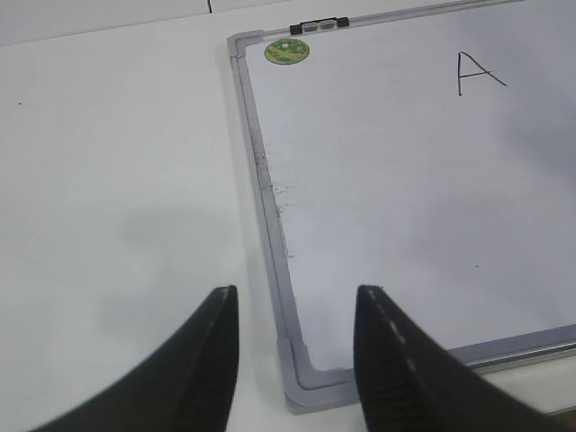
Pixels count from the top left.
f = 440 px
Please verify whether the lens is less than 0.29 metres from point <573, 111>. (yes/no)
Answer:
No.
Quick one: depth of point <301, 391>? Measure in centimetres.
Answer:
29.1 centimetres.
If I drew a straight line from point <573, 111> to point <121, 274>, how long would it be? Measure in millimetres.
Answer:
453 millimetres.
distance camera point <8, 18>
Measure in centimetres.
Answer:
60.7 centimetres.
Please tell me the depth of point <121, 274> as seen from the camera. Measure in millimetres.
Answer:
367 millimetres.
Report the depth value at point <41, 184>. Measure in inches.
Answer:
17.2 inches.
